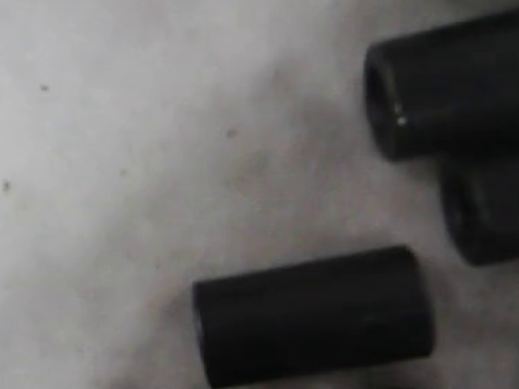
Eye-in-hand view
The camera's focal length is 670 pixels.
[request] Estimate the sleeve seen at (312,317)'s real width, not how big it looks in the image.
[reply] 16 millimetres.
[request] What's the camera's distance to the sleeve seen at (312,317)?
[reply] 95 millimetres.
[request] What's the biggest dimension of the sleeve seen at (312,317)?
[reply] 32 millimetres.
